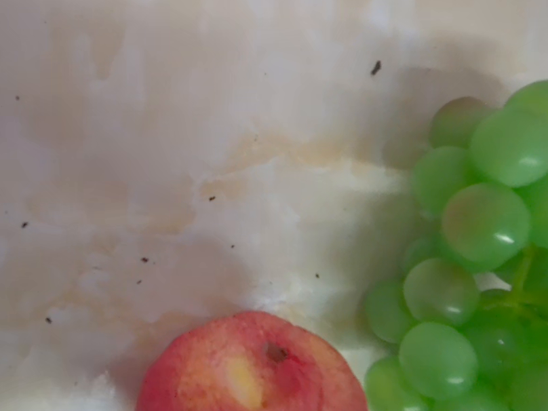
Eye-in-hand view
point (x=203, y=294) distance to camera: 13 cm
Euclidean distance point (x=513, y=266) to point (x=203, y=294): 9 cm
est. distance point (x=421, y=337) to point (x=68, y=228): 10 cm
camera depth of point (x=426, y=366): 13 cm
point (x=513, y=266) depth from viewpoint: 14 cm
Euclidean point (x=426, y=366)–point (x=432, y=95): 8 cm
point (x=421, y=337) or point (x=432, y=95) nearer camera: point (x=421, y=337)
